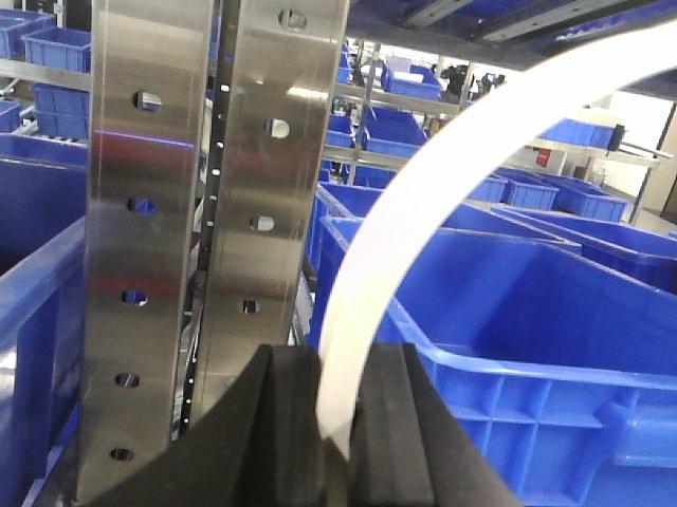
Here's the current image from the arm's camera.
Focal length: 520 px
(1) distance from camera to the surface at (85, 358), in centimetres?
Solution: The depth is 27.7 centimetres.
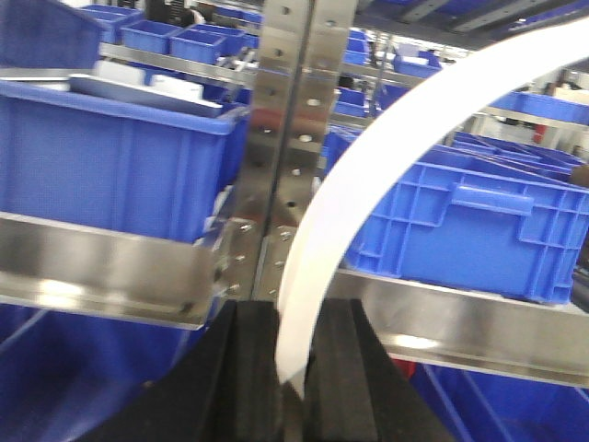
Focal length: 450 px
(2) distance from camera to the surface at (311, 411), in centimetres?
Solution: The depth is 8.3 centimetres.
